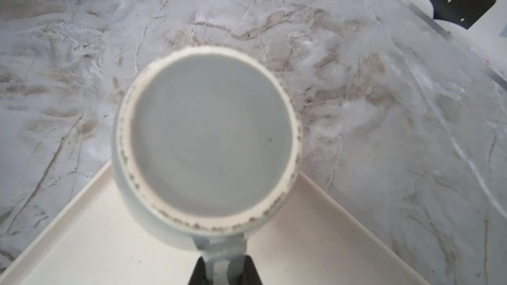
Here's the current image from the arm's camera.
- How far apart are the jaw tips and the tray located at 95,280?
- 11 centimetres
